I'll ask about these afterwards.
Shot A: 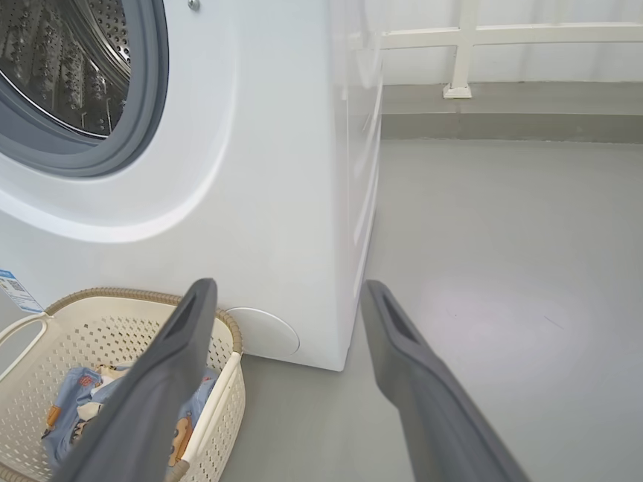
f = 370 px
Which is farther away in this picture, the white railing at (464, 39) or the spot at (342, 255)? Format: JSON {"answer": "white railing at (464, 39)"}
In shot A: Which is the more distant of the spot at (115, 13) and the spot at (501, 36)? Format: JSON {"answer": "spot at (501, 36)"}
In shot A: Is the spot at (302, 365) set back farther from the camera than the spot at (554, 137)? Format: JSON {"answer": false}
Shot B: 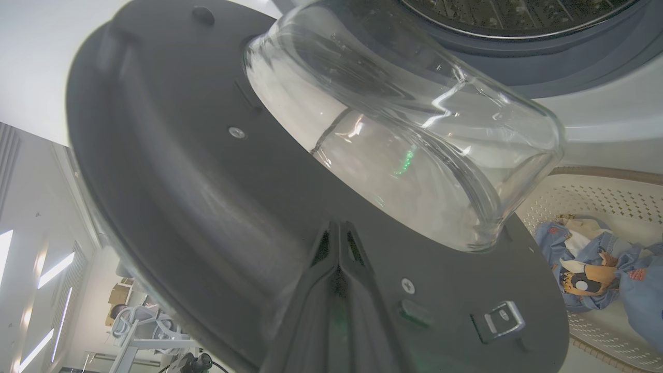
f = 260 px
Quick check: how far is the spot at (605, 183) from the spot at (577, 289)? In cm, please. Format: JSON {"answer_cm": 18.2}
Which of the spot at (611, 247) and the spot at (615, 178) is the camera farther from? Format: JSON {"answer": "spot at (611, 247)"}
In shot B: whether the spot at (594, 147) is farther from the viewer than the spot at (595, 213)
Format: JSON {"answer": false}
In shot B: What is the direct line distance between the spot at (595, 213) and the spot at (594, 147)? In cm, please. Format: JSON {"answer_cm": 12.8}
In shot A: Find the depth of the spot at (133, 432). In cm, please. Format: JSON {"answer_cm": 5.8}
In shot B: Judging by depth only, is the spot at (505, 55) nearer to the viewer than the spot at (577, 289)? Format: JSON {"answer": true}
